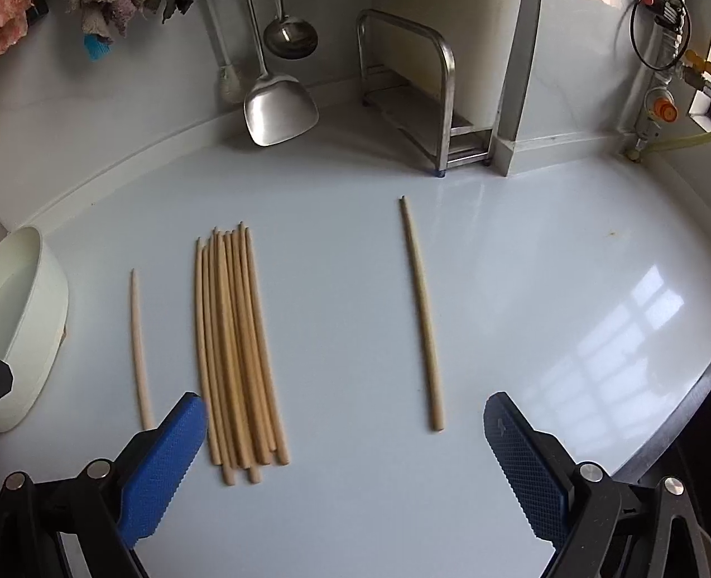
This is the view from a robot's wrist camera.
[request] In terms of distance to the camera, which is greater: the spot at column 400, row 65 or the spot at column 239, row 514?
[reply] The spot at column 400, row 65.
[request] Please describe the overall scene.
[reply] The scene shows a glossy white countertop on which a group of wooden sticks lies together, with a single stick set apart on either side. Metal utensils and a metal rack stand along the wall at the back, and light from a window is reflected on the right side of the counter. Two gripper fingers with blue pads extend into view from the bottom.
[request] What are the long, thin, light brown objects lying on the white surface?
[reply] Wooden sticks, resembling chopsticks.
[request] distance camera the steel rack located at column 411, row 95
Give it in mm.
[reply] ~451 millimeters.
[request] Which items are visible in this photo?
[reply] The photo shows light brown wooden sticks, a metal spatula, a ladle, a metal rack, part of a white container, some hanging cloths, a valve with an orange part, and two gripper fingers with blue pads.
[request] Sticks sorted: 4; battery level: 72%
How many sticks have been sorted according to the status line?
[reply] 4 sticks.
